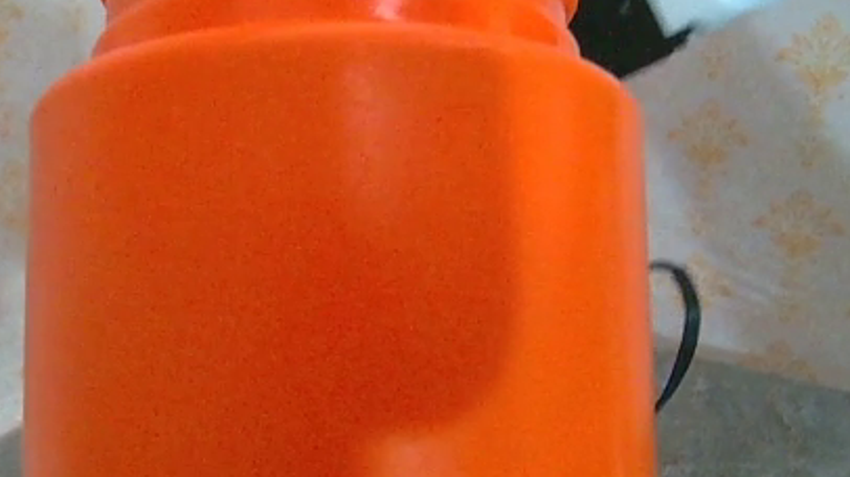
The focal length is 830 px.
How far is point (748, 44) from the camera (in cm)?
59.3
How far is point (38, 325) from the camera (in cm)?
6.0
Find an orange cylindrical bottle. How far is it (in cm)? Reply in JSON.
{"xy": [340, 419], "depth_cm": 5.2}
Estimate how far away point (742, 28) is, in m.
0.593
